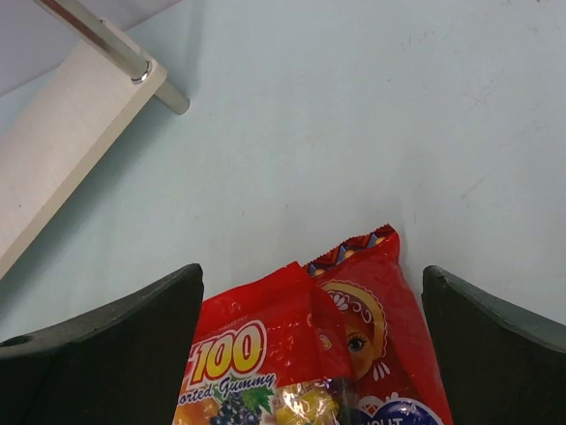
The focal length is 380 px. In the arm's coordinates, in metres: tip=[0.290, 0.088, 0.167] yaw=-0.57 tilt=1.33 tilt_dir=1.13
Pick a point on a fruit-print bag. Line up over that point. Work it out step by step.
Fruit-print bag: at (252, 383)
Where the gripper would land: (388, 319)
Gap right in the picture ≈ -0.061 m
Gap up in the picture ≈ -0.038 m
Picture right, in the arm's axes = (cos(yaw), sin(yaw)) = (cos(-0.57), sin(-0.57)) = (0.842, -0.540)
Picture up, in the arm's axes = (-sin(yaw), cos(yaw)) = (0.540, 0.842)
Move = gap right × picture right + gap up × picture up = -0.061 × (0.842, -0.540) + (-0.038) × (0.540, 0.842) = (-0.072, 0.001) m
Target = tip + move = (0.290, 0.088) + (-0.072, 0.001) = (0.218, 0.089) m
Length of the move = √((-0.072)² + 0.001²) = 0.072 m
Lined up to begin with (within 0.02 m)? 0.072 ≥ 0.02, so no
